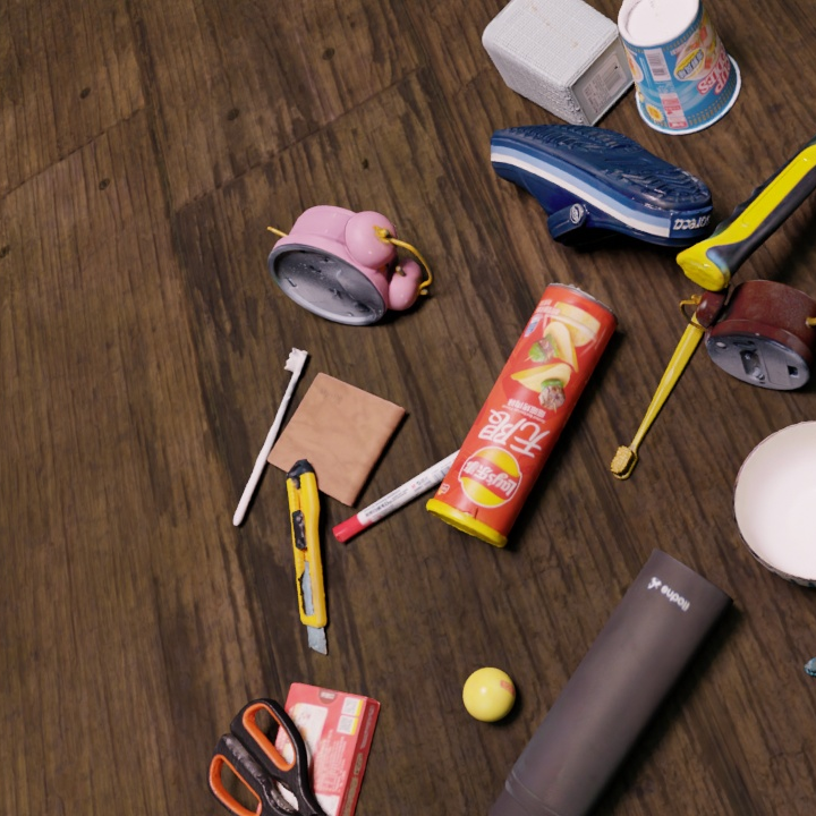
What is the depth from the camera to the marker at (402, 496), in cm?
90.7
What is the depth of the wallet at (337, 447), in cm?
95.9
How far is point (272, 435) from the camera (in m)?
0.981
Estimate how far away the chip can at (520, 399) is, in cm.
85.9
